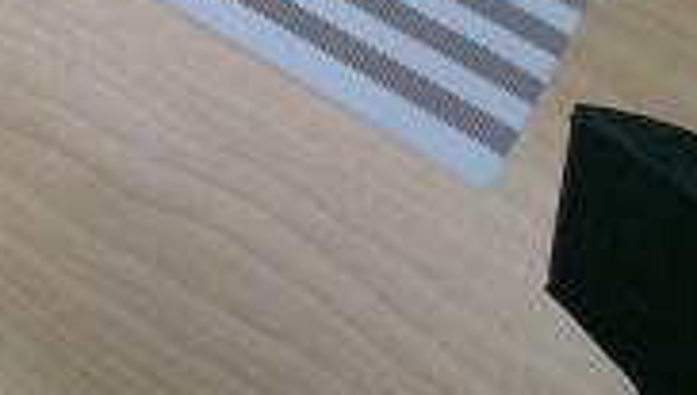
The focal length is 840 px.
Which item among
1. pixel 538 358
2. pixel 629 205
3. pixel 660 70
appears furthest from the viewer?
pixel 660 70

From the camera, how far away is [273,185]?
0.871 ft

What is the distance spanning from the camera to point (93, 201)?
25.1 centimetres

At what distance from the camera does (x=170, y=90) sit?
0.880 feet

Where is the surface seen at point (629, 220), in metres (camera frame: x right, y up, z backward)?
(0.028, -0.002, -0.093)

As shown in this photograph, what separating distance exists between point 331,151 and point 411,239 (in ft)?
0.121

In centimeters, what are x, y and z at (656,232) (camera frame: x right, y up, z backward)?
(2.9, -0.3, -9.0)

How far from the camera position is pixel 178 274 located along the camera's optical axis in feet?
0.819

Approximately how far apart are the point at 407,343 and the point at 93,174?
0.350 feet

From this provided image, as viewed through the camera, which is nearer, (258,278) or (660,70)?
(258,278)

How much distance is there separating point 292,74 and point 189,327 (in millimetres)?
91

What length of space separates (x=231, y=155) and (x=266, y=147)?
0.038 feet

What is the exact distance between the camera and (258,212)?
0.261m

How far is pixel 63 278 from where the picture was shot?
24.1 cm

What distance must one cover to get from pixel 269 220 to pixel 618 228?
17.5cm

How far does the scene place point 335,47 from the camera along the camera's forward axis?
0.942 feet

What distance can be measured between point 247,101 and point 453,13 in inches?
3.26

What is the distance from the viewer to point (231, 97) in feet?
0.894

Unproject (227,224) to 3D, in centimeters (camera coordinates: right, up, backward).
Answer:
(-3.8, -0.8, -25.8)

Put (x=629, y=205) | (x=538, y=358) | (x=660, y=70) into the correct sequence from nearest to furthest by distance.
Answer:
(x=629, y=205) → (x=538, y=358) → (x=660, y=70)

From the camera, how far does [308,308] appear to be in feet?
0.838

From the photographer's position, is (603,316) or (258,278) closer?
(603,316)
